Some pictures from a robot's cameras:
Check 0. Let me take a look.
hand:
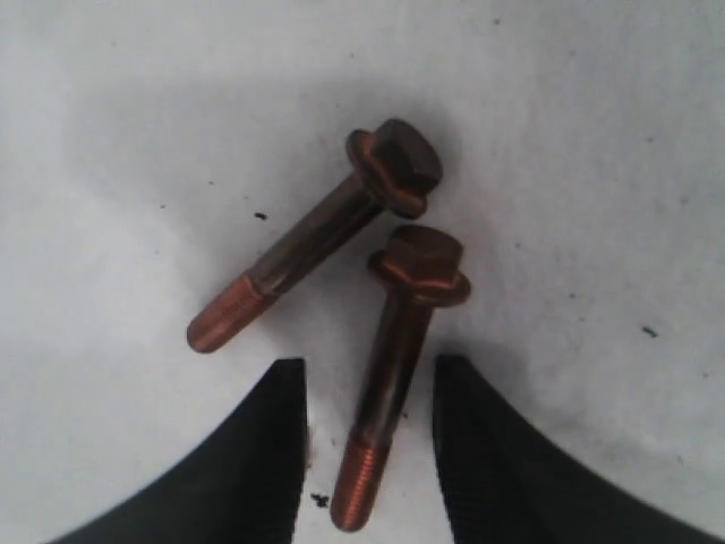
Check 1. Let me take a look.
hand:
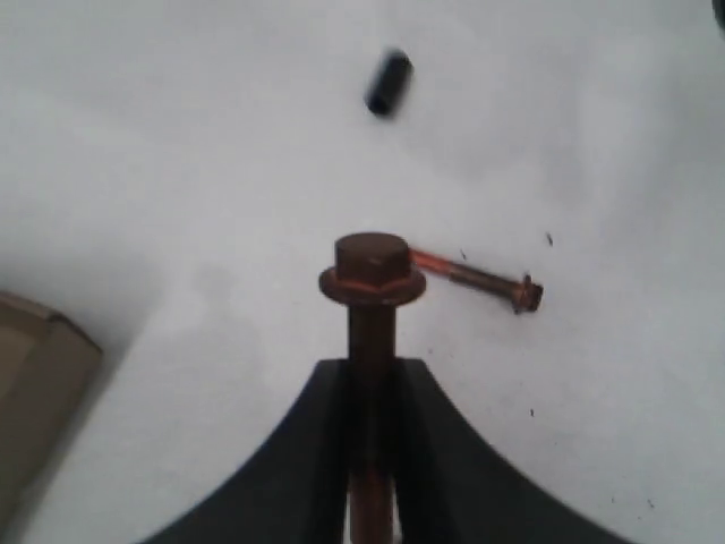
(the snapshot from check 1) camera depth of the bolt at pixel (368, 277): 3.7 inches
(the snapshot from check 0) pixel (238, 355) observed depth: 5.4 inches
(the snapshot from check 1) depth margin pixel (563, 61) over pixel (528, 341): 2.4 inches
